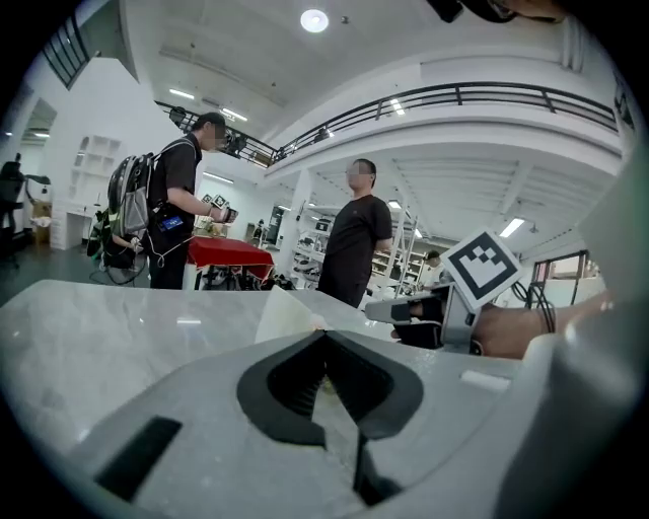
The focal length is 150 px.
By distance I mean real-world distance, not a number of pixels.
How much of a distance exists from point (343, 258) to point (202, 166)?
3.432 m

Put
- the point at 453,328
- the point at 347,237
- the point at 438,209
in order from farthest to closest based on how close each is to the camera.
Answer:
1. the point at 438,209
2. the point at 347,237
3. the point at 453,328

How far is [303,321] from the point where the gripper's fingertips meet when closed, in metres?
0.050

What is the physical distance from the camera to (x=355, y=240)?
0.950 m

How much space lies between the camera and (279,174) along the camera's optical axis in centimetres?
364.0

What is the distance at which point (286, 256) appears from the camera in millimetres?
2917

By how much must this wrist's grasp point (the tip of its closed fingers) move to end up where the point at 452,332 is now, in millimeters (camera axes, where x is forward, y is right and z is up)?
(3, 116, -22)

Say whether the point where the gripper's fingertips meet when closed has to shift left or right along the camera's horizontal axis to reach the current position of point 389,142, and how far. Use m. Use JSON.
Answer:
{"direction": "right", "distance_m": 0.835}

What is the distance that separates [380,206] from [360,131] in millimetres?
1769

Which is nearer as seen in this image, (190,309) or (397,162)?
(190,309)

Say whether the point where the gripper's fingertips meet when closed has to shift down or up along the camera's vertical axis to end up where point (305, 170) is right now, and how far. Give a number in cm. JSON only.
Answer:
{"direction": "up", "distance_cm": 176.2}

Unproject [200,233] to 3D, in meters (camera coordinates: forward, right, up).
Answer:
(1.351, -1.318, 0.226)

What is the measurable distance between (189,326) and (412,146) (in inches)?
92.00

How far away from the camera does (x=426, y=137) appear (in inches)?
51.62

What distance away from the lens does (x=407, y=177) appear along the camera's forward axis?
2583mm

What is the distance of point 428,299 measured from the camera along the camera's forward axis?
14.9 cm

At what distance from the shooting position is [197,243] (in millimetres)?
1040

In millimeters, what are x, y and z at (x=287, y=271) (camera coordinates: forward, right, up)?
(2946, -734, -320)

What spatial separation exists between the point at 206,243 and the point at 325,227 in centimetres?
192.2

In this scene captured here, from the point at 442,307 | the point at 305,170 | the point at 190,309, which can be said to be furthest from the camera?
the point at 305,170

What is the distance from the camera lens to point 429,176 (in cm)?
227.9

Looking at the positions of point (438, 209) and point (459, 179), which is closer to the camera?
point (459, 179)

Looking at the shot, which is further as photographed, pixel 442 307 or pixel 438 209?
pixel 438 209

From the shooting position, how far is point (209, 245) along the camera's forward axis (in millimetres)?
1088

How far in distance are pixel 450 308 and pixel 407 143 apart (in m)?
2.142

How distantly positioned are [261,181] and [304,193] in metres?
2.501

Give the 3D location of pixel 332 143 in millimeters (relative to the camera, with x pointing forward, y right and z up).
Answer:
(2250, 123, 1890)
